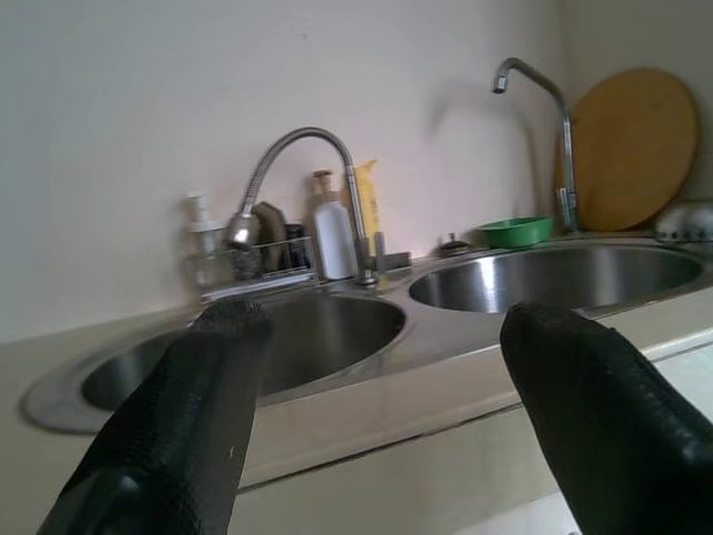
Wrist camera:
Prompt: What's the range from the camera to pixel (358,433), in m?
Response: Close to 0.277 m.

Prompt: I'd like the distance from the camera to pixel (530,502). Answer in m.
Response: Somewhere near 0.304 m.

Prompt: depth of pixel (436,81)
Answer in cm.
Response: Approximately 85.9 cm.

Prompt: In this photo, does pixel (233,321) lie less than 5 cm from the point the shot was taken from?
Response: no

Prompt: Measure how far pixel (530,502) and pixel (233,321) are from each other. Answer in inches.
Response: That's roughly 11.8 in.

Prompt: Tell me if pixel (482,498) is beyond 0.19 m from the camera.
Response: yes

